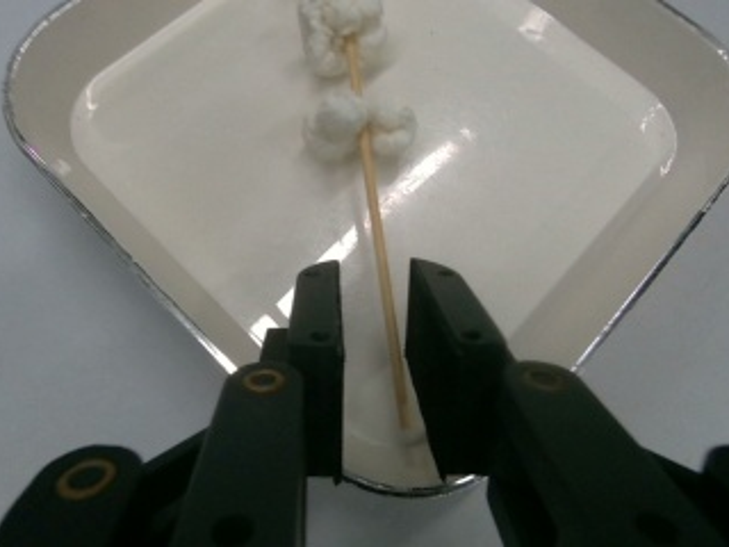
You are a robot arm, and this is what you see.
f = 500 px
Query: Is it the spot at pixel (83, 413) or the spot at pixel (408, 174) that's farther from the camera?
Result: the spot at pixel (408, 174)
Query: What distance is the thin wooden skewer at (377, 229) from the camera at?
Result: around 12.9 centimeters
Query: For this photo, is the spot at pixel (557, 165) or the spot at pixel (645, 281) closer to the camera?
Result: the spot at pixel (645, 281)
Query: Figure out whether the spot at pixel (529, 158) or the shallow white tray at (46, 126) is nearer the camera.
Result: the shallow white tray at (46, 126)
